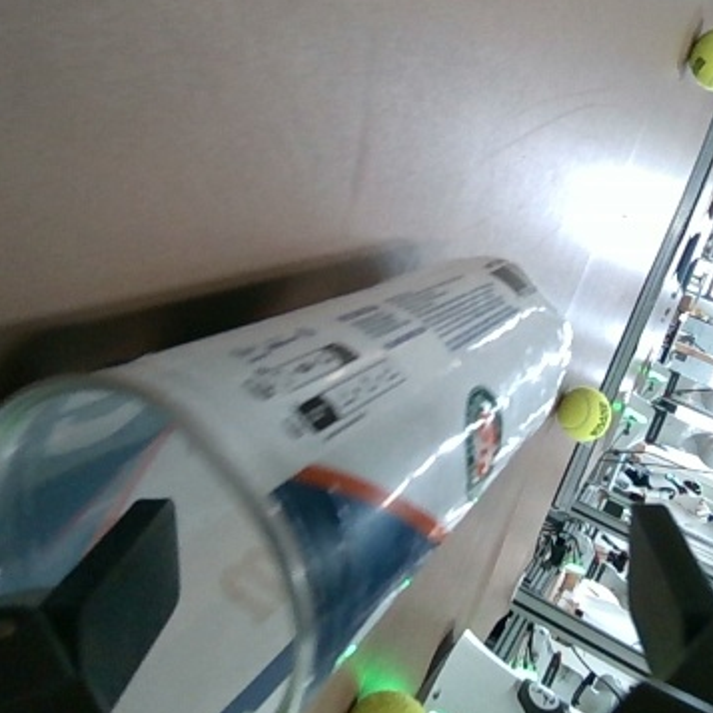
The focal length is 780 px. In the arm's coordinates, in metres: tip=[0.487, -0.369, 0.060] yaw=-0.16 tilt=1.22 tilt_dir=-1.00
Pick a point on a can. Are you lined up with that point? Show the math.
Can: at (318, 440)
Going straight down, the gripper lands at: (403, 546)
Error right in the picture ~ 0.001 m
Error up in the picture ~ 0.032 m
Picture right, in the arm's axes = (cos(yaw), sin(yaw)) = (cos(-0.16), sin(-0.16)) = (0.987, -0.159)
Picture up, in the arm's axes = (-sin(yaw), cos(yaw)) = (0.159, 0.987)
Move = error right * picture right + error up * picture up = 0.001 * (0.987, -0.159) + 0.032 * (0.159, 0.987) = (0.006, 0.031) m
Target = tip + move = (0.487, -0.369) + (0.006, 0.031) = (0.493, -0.338) m
Distance to move = sqrt(0.006**2 + 0.031**2) = 0.032 m
Lined up (within 0.02 m)? 0.032 >= 0.02, so no
